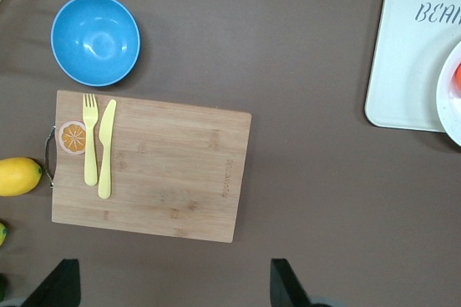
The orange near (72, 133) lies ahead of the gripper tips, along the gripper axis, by 39.3 centimetres.
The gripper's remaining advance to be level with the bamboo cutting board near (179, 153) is 40.2 centimetres.
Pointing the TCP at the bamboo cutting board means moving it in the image up.
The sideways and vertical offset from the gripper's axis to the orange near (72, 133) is 20.3 centimetres to the left and 4.5 centimetres up.
